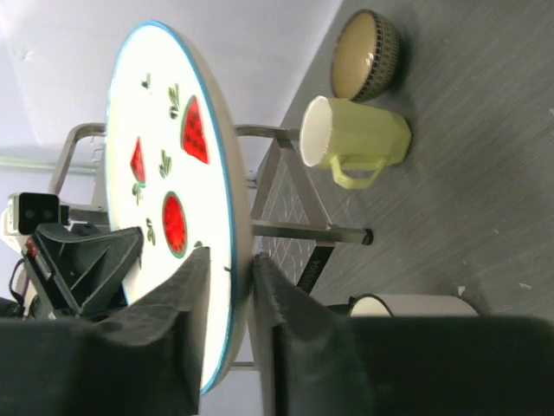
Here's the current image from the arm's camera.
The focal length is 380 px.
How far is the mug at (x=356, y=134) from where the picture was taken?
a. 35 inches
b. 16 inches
b. 16 inches
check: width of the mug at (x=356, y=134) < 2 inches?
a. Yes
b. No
b. No
